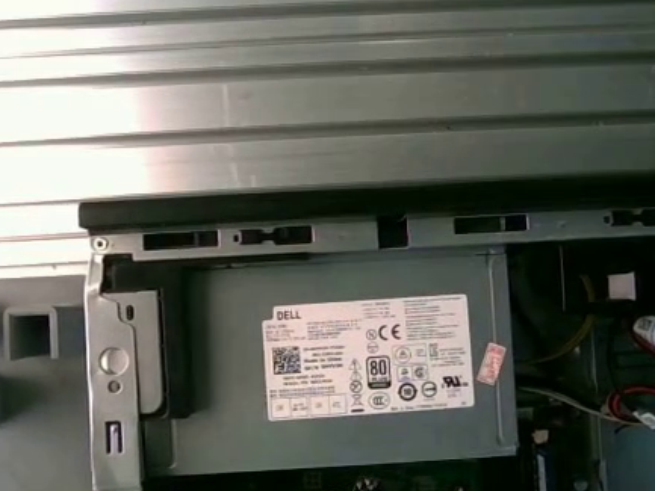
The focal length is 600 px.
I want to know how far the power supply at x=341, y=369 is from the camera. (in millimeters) About 220 mm.
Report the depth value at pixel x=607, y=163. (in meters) About 0.395 m.
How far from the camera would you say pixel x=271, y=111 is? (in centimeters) About 38.9 cm.
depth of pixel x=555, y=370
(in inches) About 14.6 in.
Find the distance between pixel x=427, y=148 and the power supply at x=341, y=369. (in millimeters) About 210 mm.
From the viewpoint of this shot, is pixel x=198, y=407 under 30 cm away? Yes.
